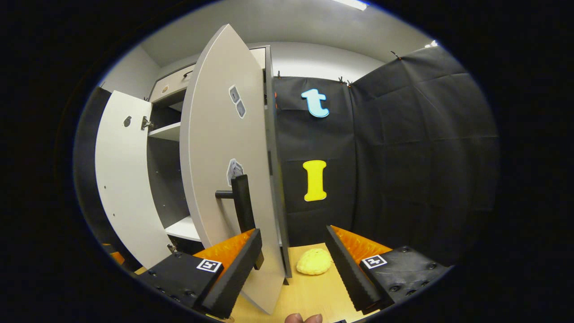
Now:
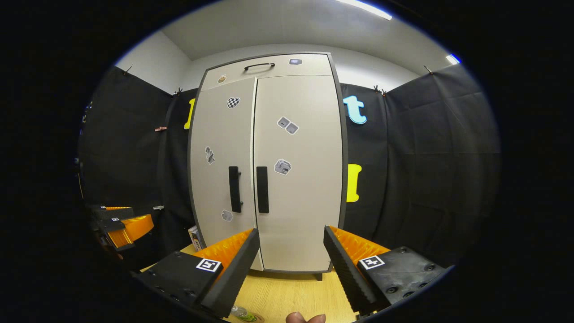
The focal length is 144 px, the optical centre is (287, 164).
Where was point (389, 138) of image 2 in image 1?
[356, 130]
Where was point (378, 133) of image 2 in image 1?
[343, 125]
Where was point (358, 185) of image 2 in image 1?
[323, 181]
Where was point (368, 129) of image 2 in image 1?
[332, 123]
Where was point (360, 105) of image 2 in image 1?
[322, 97]
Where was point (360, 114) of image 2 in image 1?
[321, 107]
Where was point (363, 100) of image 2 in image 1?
[326, 93]
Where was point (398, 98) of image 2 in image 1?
[363, 88]
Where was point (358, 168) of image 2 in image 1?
[323, 163]
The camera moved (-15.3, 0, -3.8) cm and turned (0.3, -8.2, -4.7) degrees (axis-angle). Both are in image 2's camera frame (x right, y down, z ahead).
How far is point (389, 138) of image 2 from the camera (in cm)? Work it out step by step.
In image 1: (356, 130)
Lens distortion: too large to triangulate
Depth ≈ 99.8 cm
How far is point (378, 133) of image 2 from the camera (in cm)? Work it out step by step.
In image 1: (343, 125)
Lens distortion: too large to triangulate
Depth ≈ 102.9 cm
